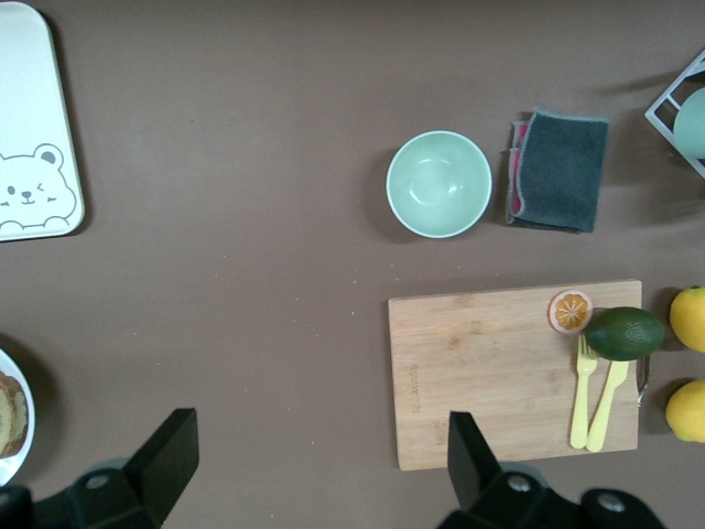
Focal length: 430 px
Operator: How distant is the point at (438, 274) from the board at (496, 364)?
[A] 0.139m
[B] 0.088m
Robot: [A] 0.139m
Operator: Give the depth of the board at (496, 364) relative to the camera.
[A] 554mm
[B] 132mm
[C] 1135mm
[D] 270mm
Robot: [A] 554mm
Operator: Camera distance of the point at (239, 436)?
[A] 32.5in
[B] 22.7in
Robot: [B] 22.7in
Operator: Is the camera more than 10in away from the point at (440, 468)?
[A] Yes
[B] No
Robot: [A] Yes
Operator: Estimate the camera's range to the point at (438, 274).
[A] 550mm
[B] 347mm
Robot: [A] 550mm
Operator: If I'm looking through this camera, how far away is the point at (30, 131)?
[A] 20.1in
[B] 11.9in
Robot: [A] 20.1in
